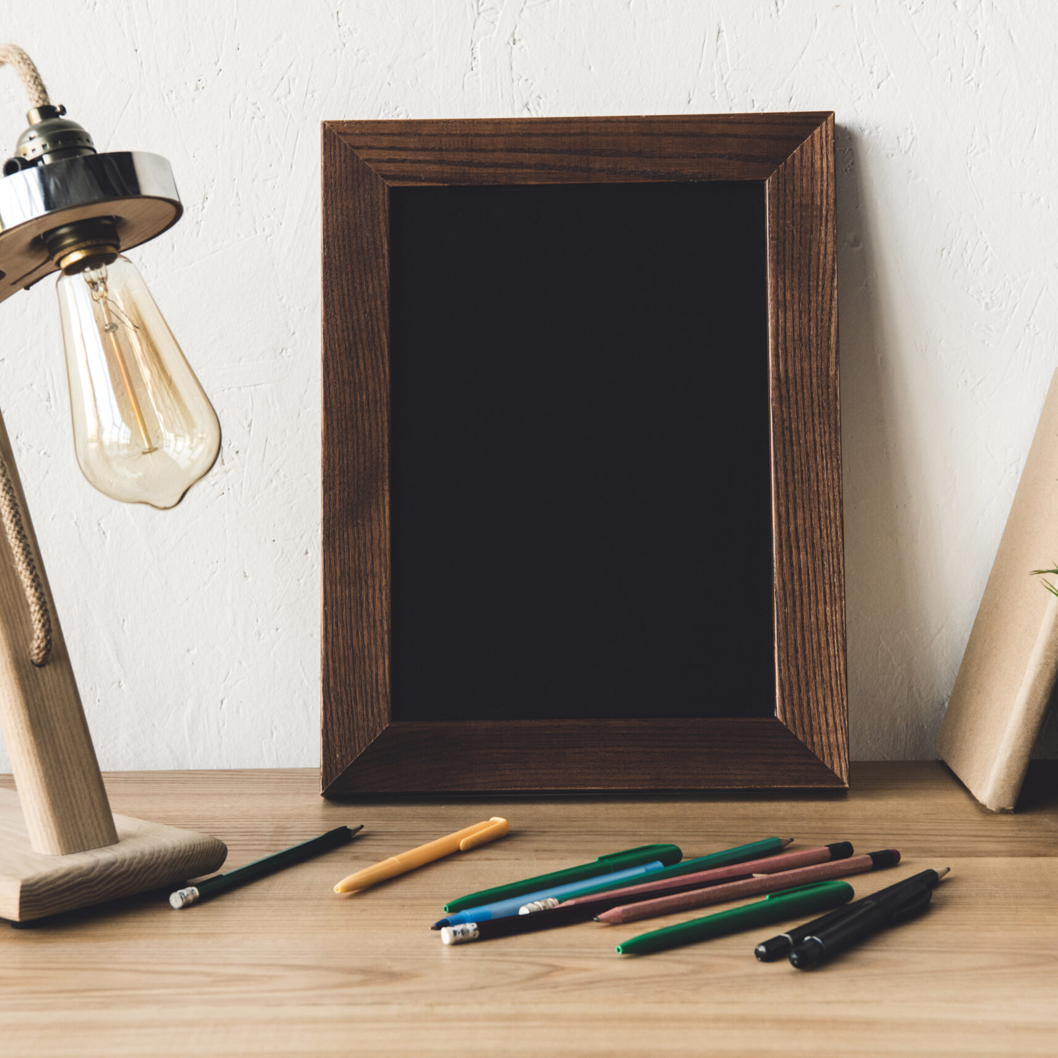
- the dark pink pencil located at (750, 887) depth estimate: 23 in
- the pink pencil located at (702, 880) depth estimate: 24 in
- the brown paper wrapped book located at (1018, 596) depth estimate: 29 in
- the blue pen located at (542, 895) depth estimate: 23 in
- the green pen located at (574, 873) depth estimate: 24 in
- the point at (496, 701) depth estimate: 30 in
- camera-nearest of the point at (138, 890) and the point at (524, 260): the point at (138, 890)
